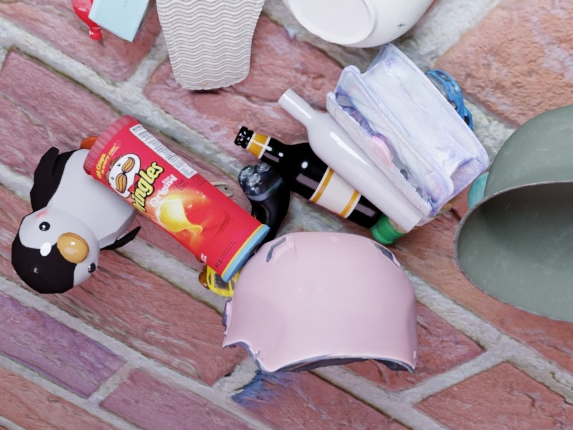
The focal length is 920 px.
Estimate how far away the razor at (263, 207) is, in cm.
110.7
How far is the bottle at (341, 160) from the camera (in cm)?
98.1
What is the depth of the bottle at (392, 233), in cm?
104.2
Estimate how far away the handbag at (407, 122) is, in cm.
89.8
